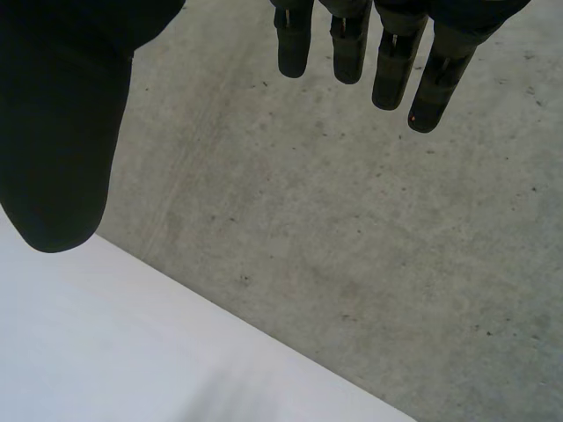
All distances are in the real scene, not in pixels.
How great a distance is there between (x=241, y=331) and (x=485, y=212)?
48.3cm

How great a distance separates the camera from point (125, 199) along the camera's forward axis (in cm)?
71.2

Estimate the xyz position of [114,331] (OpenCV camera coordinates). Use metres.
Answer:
(-0.238, 0.180, 0.501)

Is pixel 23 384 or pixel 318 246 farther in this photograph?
pixel 318 246

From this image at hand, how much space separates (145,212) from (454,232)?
59.0cm

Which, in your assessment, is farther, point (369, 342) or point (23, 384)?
point (369, 342)

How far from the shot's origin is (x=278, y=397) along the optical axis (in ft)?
1.740

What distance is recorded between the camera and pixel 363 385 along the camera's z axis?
2.152 ft

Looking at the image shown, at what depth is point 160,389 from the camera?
1.469 ft

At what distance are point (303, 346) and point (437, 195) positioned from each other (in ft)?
1.234

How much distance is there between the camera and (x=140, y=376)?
1.476 ft

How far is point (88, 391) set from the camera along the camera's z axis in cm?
39.9

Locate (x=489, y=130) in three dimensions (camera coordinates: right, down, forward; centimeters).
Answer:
(35.8, -13.2, 58.3)

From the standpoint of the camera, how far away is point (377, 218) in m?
0.628

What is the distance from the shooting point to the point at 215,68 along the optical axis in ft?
2.163

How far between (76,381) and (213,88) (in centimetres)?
51.8

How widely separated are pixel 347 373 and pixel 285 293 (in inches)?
7.61

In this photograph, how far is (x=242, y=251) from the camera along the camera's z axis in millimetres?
677

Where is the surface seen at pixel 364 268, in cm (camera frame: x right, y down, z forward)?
(15.9, 11.2, 63.9)

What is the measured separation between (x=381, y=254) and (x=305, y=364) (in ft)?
0.809
